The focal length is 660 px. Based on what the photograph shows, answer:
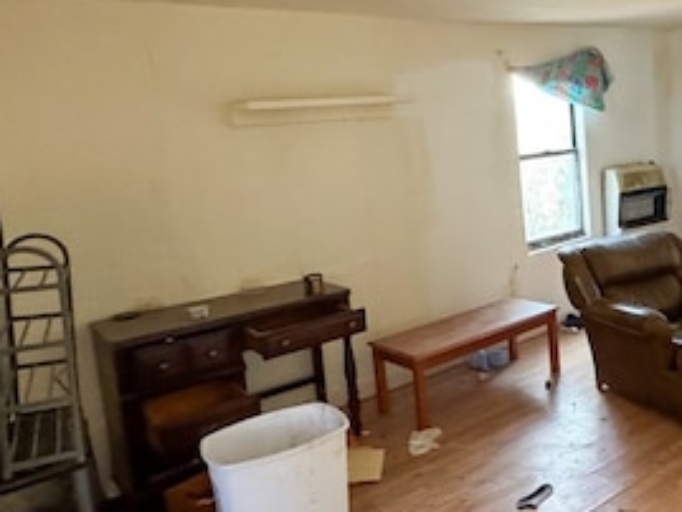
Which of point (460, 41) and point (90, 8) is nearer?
point (90, 8)

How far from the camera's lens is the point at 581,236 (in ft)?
16.5

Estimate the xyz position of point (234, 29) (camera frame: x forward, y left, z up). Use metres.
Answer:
(3.69, 0.49, 1.19)

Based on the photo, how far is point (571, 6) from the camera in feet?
12.4

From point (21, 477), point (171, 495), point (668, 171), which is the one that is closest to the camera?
point (21, 477)

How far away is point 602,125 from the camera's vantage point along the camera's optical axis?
4962 millimetres

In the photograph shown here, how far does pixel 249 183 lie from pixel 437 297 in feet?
4.59

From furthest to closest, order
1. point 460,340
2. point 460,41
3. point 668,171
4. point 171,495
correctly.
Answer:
1. point 668,171
2. point 460,41
3. point 460,340
4. point 171,495

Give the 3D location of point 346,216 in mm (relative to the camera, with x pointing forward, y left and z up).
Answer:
(4066, -84, 241)

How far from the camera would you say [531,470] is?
9.68ft

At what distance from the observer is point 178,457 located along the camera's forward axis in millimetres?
3224

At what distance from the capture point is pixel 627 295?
361 cm

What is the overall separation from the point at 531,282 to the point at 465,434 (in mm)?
1689

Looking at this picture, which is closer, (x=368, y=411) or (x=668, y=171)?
(x=368, y=411)

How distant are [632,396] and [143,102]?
2896mm

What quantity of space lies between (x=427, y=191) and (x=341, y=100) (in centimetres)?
83

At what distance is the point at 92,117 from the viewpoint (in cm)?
345

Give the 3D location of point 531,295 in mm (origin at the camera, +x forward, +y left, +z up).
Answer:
(4770, -1439, -291)

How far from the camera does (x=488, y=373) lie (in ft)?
14.0

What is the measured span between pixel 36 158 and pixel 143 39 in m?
0.72

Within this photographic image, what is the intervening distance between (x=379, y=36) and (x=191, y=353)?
211 cm

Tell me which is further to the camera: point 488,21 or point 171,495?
point 488,21

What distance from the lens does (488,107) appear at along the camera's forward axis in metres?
4.43
